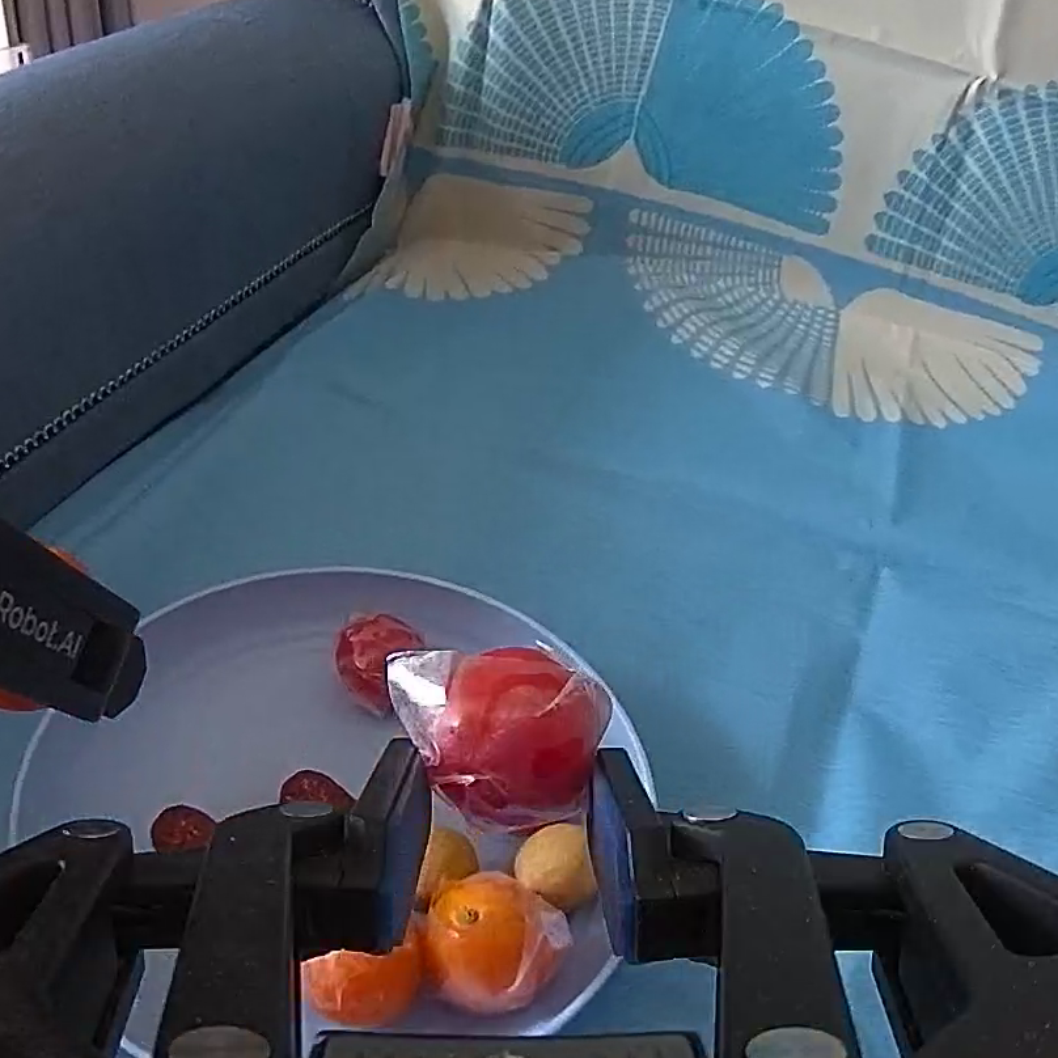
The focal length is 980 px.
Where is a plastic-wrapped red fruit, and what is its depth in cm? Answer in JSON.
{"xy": [355, 668], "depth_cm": 32.5}
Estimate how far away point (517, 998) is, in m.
0.24
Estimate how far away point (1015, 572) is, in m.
0.40
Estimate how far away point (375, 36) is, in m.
0.58
